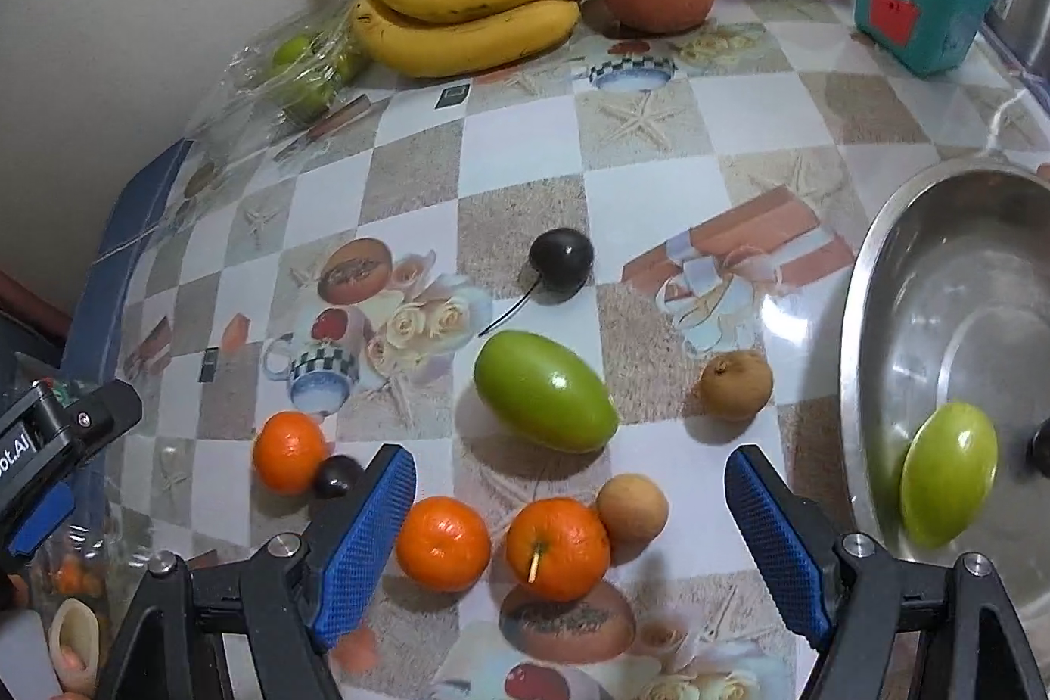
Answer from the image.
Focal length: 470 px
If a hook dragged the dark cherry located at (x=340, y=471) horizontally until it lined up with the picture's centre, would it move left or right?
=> right
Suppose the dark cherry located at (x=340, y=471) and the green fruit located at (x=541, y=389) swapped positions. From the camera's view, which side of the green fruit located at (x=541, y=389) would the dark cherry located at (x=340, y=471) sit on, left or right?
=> right
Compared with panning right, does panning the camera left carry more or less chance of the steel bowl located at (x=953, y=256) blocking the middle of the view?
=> less
